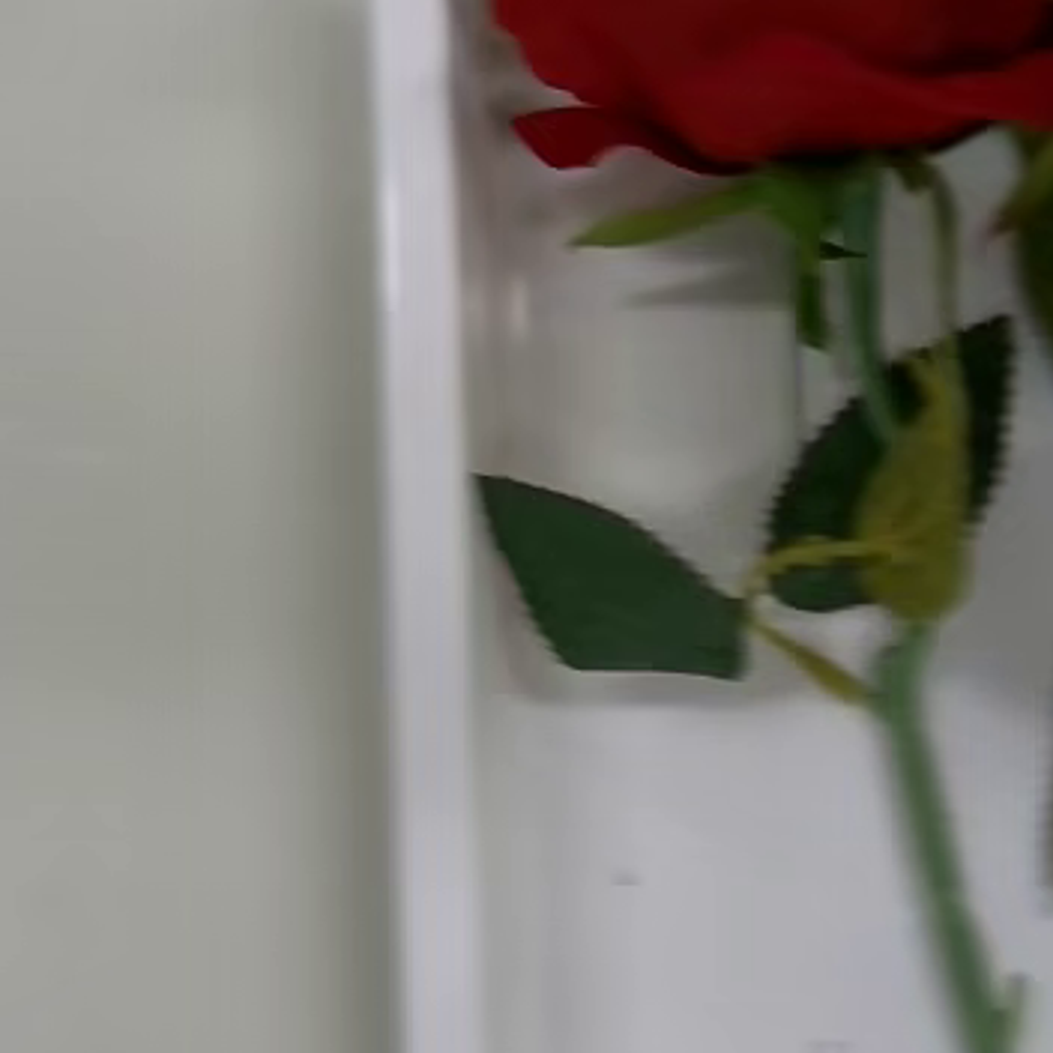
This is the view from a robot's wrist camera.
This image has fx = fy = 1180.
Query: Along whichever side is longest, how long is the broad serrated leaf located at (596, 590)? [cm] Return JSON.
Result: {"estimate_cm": 4.4}
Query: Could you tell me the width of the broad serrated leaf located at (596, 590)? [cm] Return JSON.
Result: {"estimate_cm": 2.7}
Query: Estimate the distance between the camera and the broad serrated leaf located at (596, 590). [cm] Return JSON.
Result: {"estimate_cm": 20.4}
